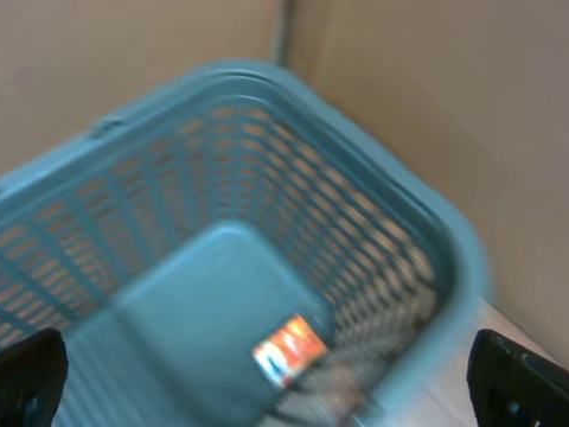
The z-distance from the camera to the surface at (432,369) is 247 mm.
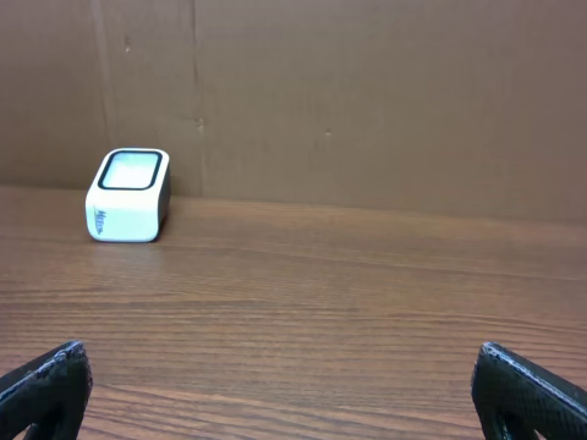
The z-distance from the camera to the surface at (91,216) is 479 mm.
